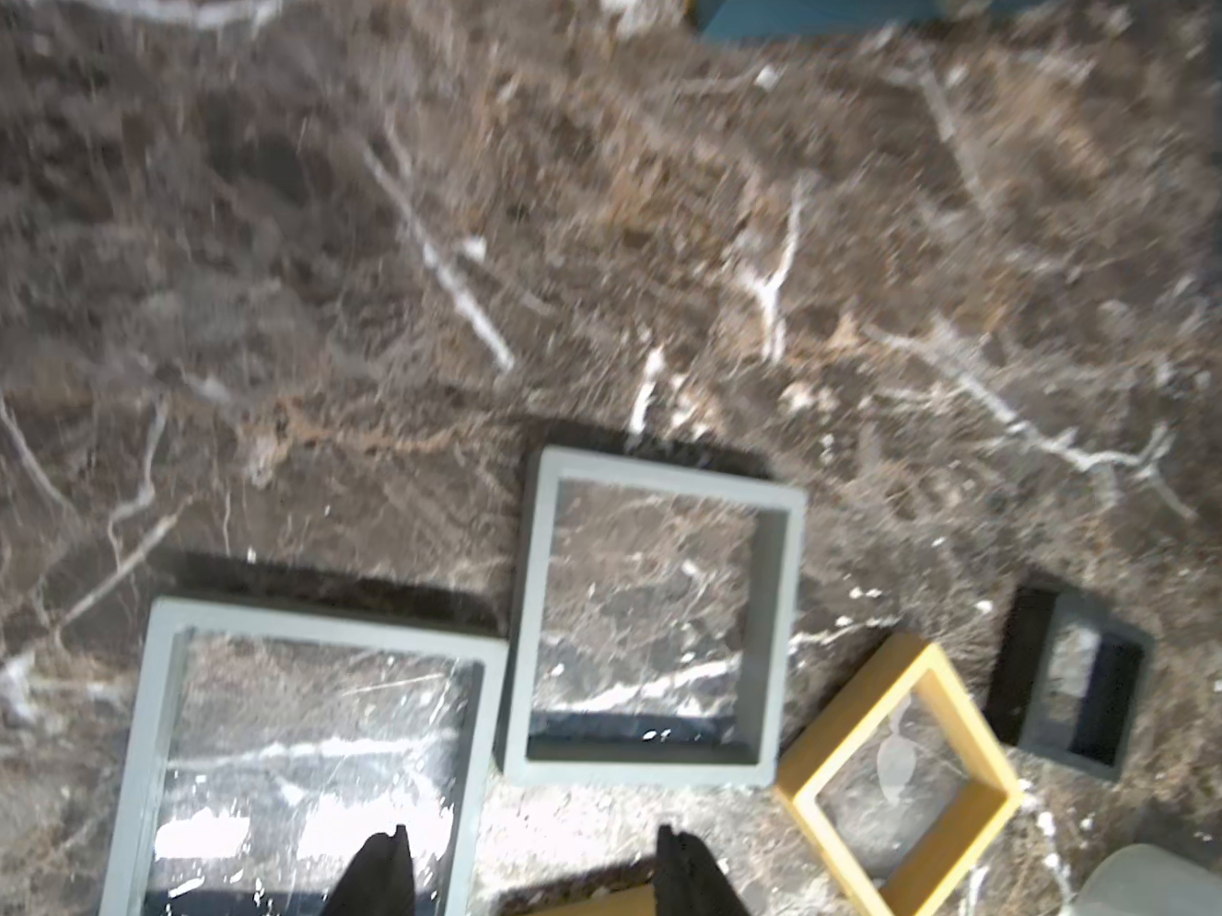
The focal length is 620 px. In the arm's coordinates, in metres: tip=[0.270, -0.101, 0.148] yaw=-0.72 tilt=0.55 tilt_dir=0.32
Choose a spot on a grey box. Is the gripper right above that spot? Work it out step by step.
Grey box: at (536, 759)
Where the gripper would land: (437, 661)
Offset right in the image ≈ 0.033 m
Offset up in the image ≈ -0.033 m
Image right, in the arm's axes = (cos(yaw), sin(yaw)) = (cos(-0.72), sin(-0.72)) = (0.752, -0.659)
Image up, in the arm's axes = (-sin(yaw), cos(yaw)) = (0.659, 0.752)
Move = offset right * image right + offset up * image up = 0.033 * (0.752, -0.659) + (-0.033) * (0.659, 0.752) = (0.003, -0.047) m
Target = tip + move = (0.270, -0.101) + (0.003, -0.047) = (0.273, -0.148) m
Distance to move = sqrt(0.003^2 + (-0.047)^2) = 0.047 m
Lined up (within 0.02 m)? 0.047 >= 0.02, so no
